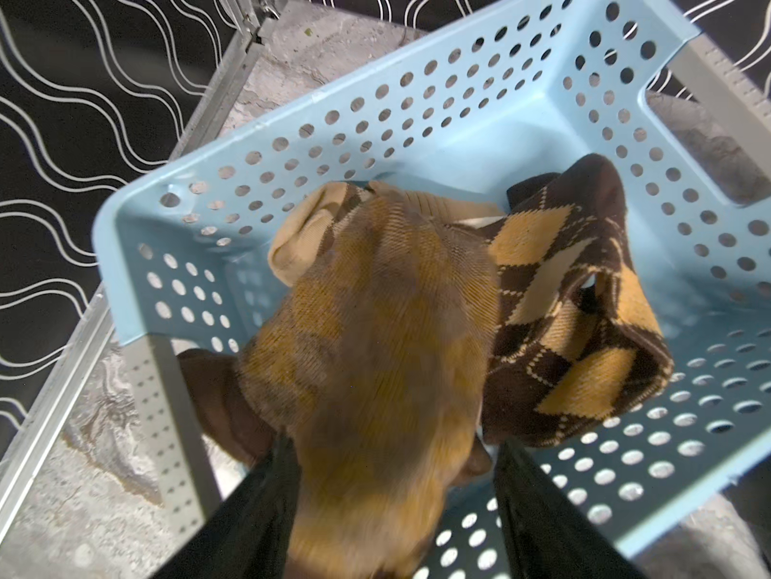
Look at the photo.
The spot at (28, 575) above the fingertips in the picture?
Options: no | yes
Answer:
no
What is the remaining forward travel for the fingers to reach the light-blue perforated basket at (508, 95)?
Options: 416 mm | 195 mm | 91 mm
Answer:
195 mm
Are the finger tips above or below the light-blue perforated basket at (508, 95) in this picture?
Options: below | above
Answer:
below
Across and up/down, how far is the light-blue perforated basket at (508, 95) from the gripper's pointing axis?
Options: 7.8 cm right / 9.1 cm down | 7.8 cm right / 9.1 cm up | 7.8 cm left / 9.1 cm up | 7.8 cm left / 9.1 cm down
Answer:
7.8 cm right / 9.1 cm up
